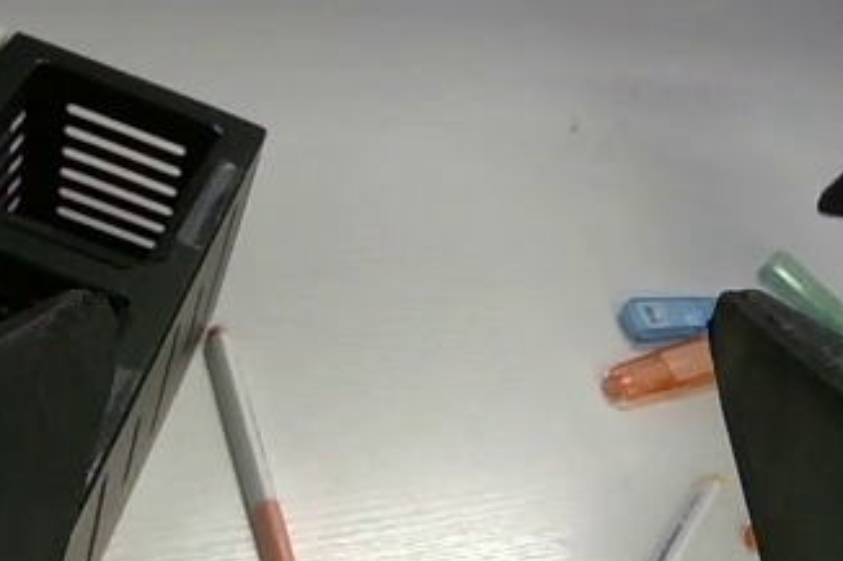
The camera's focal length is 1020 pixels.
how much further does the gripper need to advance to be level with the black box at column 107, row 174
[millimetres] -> Counting only the direction the gripper points, the black box at column 107, row 174 is ahead of the jaw tips by 193 mm.
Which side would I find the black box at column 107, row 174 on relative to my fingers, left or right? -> Relative to my fingers, the black box at column 107, row 174 is on my left.
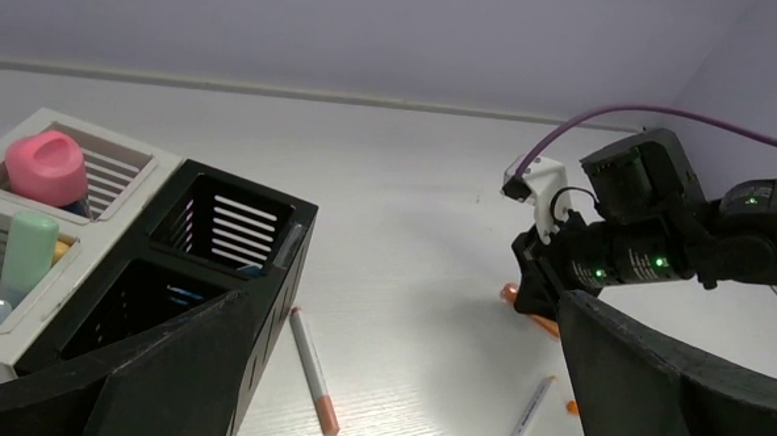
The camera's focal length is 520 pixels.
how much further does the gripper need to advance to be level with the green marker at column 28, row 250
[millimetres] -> Counting only the direction the gripper points, the green marker at column 28, row 250 is ahead of the jaw tips by 96 mm.
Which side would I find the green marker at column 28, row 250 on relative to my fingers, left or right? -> Relative to my fingers, the green marker at column 28, row 250 is on my left.
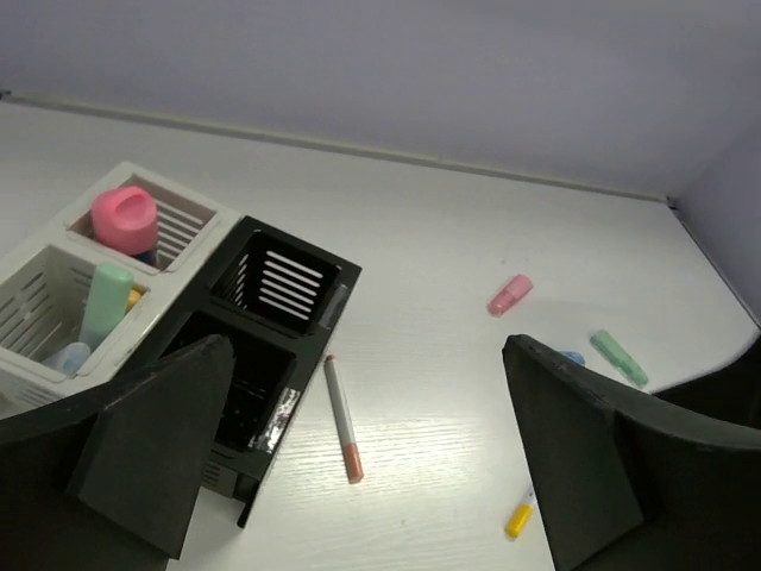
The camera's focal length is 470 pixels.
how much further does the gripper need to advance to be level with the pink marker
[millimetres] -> Counting only the direction the gripper points, the pink marker is ahead of the jaw tips by 158 mm.
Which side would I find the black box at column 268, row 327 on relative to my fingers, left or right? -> Relative to my fingers, the black box at column 268, row 327 is on my left.
